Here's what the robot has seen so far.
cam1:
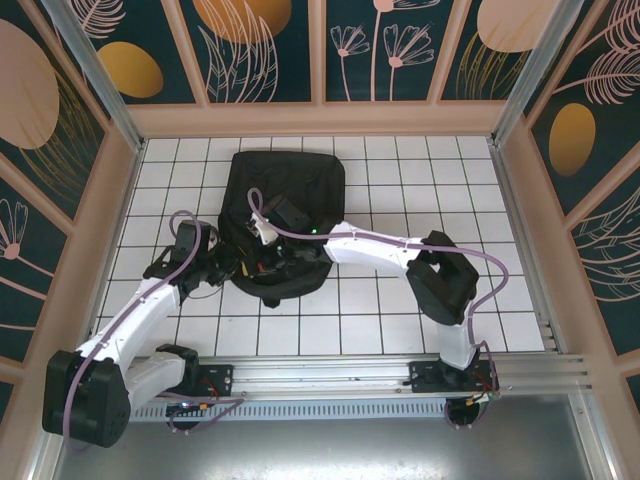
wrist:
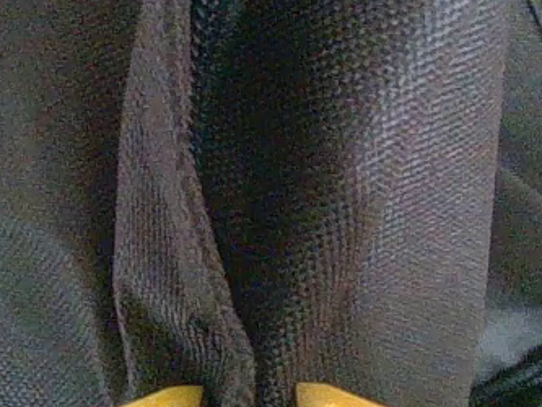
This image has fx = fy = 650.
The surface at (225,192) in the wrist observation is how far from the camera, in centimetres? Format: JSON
{"result_cm": 9.8}
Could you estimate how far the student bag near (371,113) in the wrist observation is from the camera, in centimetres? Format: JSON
{"result_cm": 8.8}
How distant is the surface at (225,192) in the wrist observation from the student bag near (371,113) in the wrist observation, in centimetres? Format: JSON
{"result_cm": 2.5}
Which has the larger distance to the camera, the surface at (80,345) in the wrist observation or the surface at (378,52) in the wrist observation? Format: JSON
{"result": "surface at (80,345) in the wrist observation"}
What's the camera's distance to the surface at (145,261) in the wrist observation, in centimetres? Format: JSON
{"result_cm": 9.9}
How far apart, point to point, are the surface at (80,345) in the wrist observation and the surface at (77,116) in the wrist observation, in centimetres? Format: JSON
{"result_cm": 4.6}
